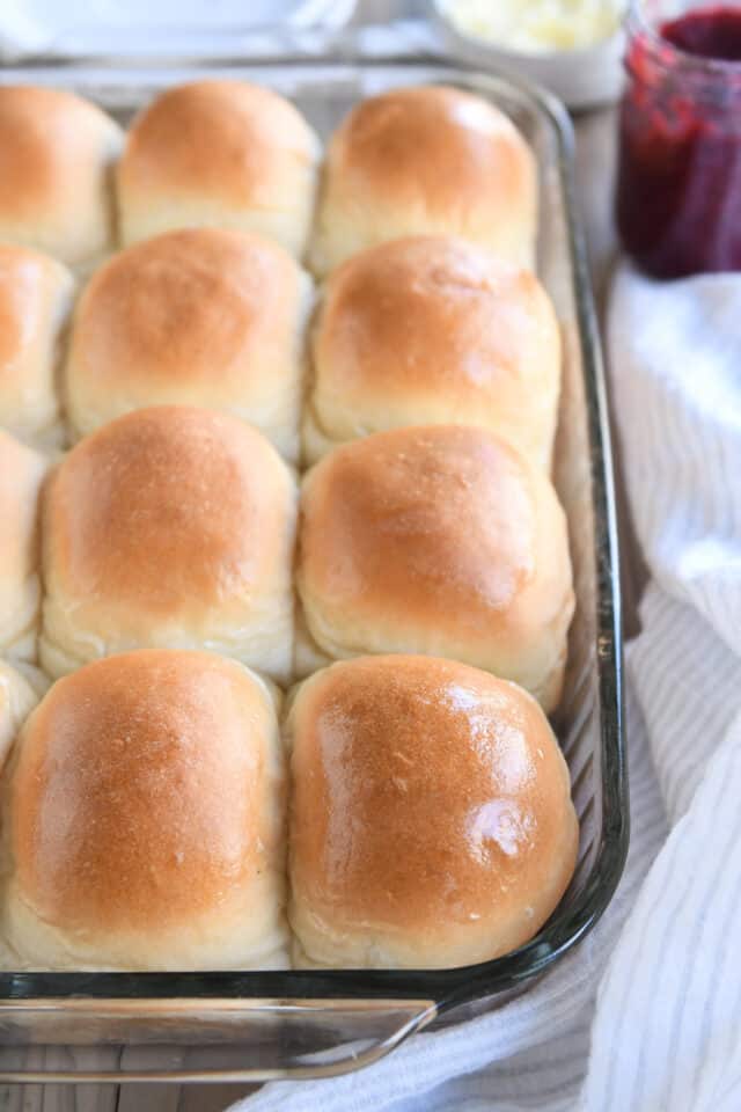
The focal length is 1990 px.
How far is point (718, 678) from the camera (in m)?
0.539
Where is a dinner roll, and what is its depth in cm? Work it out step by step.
Position in the image: (422, 816)
Opposite edges: (415, 658), (431, 966)
Size in the image = √((431 - 415)² + (966 - 658)²) = 308 px
Real size ≈ 7.3 cm
Depth = focal length · real size / size in the image = 1990 · 7.3 / 308 = 47.2 cm
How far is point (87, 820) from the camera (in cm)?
46.6
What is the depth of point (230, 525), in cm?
52.2
